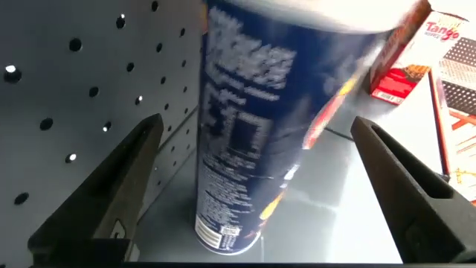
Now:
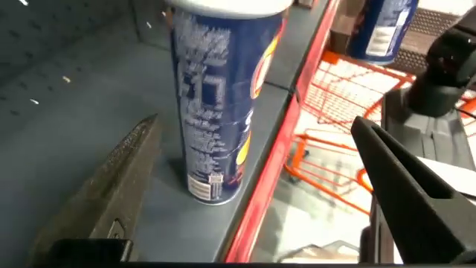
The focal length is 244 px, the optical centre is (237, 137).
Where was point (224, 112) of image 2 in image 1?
moved
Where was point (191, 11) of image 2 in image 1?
moved
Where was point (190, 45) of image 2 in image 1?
moved
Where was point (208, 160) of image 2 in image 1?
moved
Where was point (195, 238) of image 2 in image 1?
out of view
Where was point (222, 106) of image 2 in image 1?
moved
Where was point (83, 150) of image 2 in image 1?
out of view
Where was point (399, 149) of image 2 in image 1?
on the gripper
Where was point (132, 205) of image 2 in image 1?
on the gripper
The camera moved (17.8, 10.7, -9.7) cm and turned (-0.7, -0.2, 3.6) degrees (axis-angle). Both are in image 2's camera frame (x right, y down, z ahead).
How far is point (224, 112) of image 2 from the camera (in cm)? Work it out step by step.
Same point in image 1: it moved, so can't triangulate
Estimated depth ~ 15.1 cm
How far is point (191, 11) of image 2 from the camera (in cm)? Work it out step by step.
Same point in image 1: it moved, so can't triangulate
Estimated depth ~ 10.4 cm
